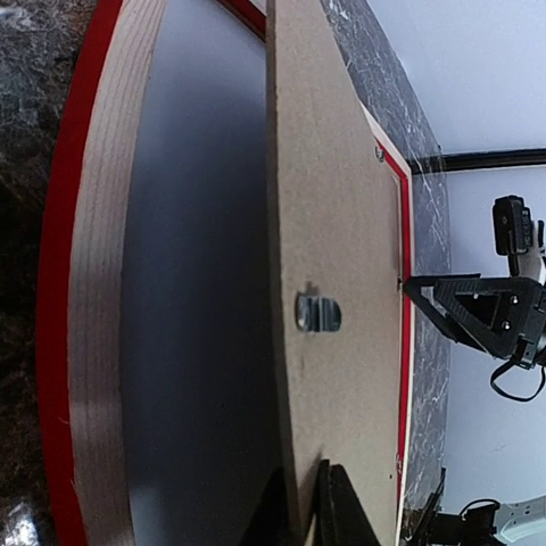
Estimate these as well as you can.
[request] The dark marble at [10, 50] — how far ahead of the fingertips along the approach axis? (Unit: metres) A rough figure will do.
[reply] About 0.03 metres.
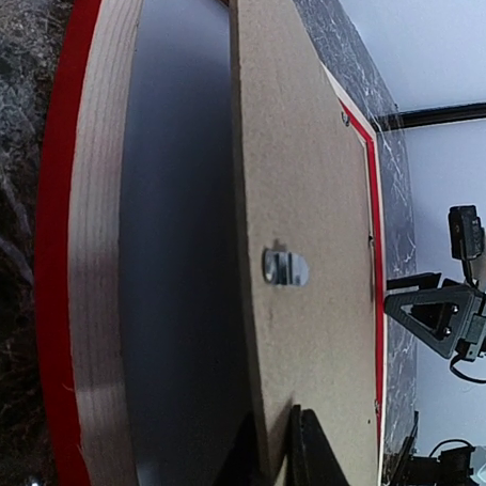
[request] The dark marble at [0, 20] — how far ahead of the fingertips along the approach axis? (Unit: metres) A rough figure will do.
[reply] About 0.03 metres.
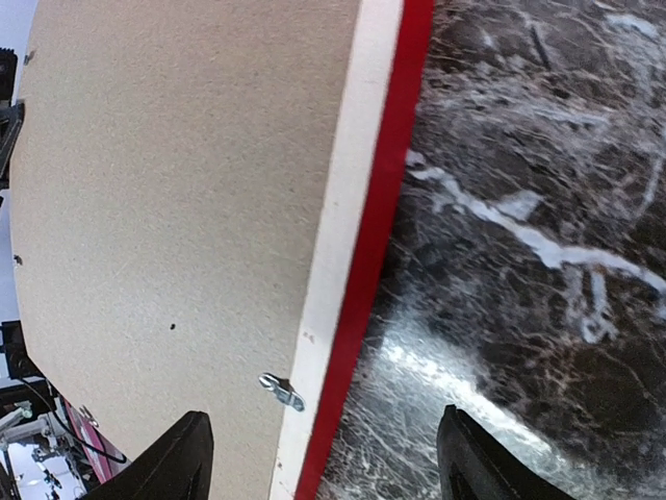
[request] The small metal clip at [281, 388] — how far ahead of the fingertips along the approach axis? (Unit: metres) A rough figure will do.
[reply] About 0.04 metres.
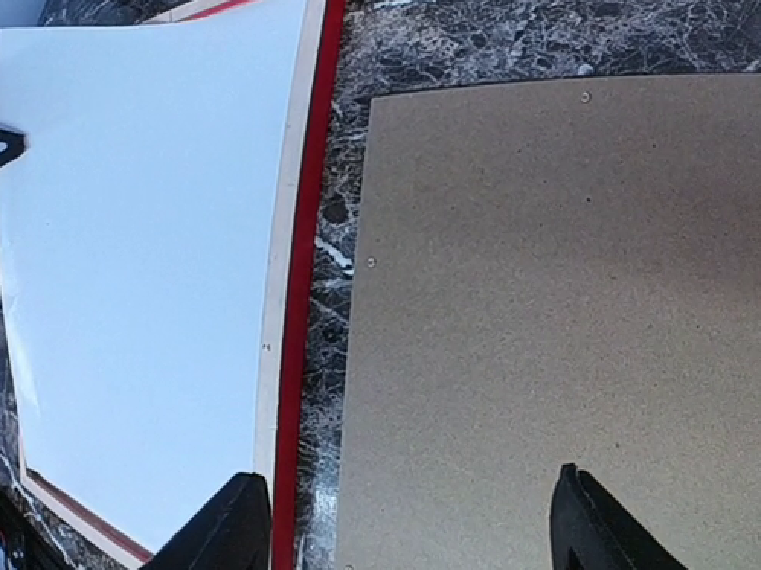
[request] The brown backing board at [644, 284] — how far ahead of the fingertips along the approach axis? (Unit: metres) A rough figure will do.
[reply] About 0.12 metres.
